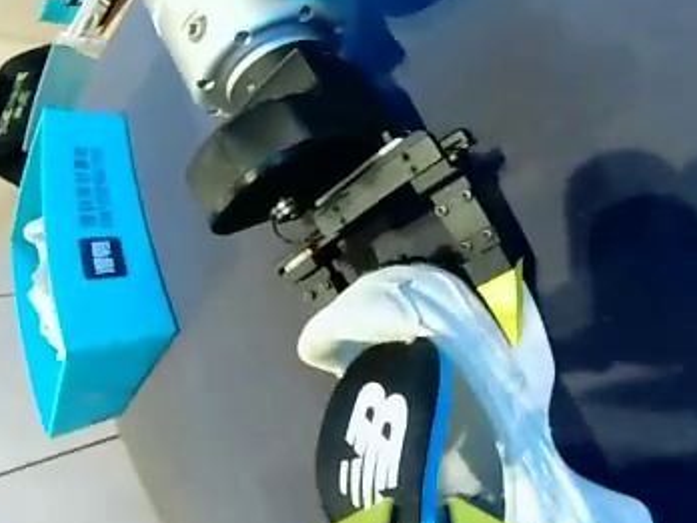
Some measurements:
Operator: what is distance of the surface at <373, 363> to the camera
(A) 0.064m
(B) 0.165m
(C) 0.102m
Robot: B
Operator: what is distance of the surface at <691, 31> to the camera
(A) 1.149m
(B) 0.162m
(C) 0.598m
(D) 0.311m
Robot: B
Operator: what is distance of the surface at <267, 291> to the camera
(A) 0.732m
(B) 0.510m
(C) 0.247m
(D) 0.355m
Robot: D
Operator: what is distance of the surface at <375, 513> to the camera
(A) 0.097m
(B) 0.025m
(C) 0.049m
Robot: A
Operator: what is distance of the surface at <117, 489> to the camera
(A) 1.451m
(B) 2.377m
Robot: A
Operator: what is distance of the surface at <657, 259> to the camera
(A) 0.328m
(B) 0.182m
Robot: B
